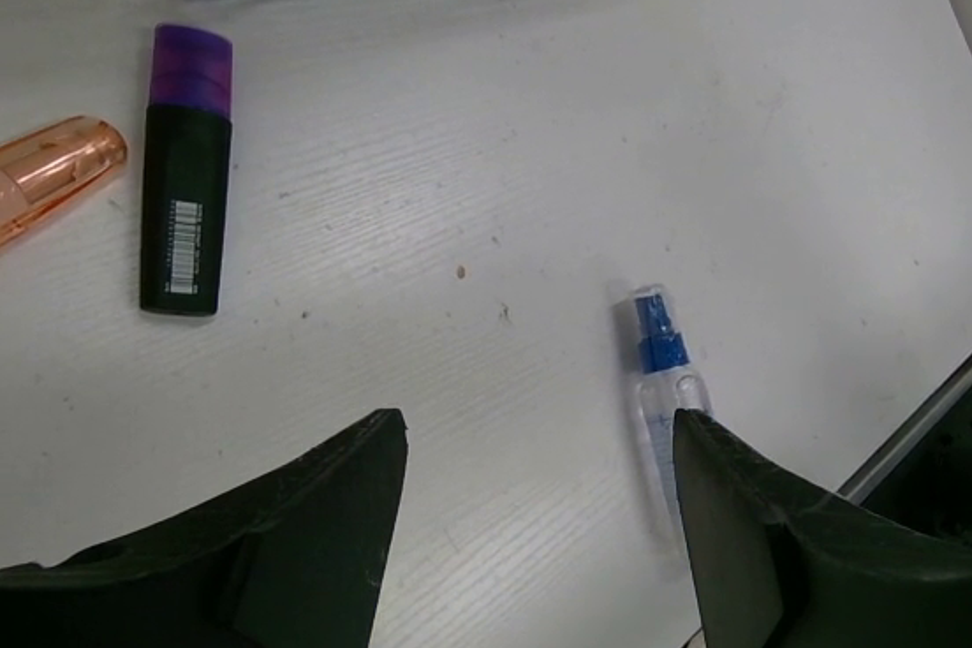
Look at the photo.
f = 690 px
Okay, and how long is the purple-and-black marker?
A) 100 cm
B) 22 cm
C) 47 cm
D) 11 cm
-> D
camera to the bottle at column 57, row 162 distance pls
A) 22 cm
B) 13 cm
-> A
